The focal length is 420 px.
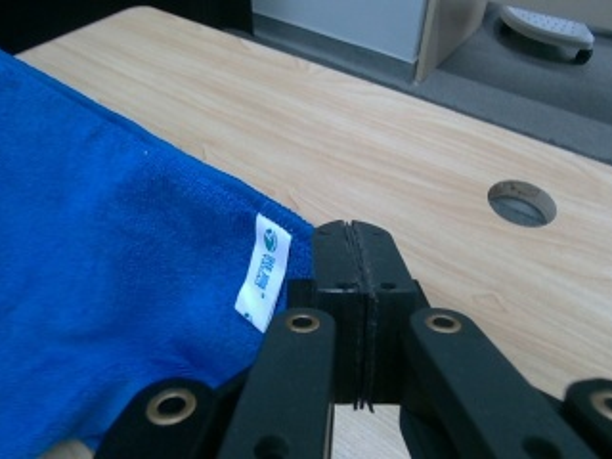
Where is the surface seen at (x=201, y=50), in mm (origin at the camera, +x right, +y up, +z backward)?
(-121, 208, -482)

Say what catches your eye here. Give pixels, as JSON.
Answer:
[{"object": "white label", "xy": [261, 270]}]

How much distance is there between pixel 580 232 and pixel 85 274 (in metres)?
0.333

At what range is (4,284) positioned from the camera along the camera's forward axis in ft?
0.850

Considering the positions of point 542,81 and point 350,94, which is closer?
point 350,94

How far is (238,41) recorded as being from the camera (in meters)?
0.494

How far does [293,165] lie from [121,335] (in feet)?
0.603

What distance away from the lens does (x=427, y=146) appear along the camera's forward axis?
14.08 inches

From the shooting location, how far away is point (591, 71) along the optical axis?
154.0cm

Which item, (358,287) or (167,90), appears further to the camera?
(167,90)

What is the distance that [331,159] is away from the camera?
1.144 ft

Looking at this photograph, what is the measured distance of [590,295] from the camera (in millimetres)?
258

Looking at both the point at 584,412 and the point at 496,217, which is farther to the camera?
the point at 496,217

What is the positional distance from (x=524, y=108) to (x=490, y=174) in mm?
1275

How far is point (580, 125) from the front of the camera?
132.8 centimetres

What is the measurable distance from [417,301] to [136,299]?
198 mm

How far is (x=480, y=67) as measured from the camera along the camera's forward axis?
1.578 metres

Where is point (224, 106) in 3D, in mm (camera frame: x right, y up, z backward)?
(-79, 120, -404)
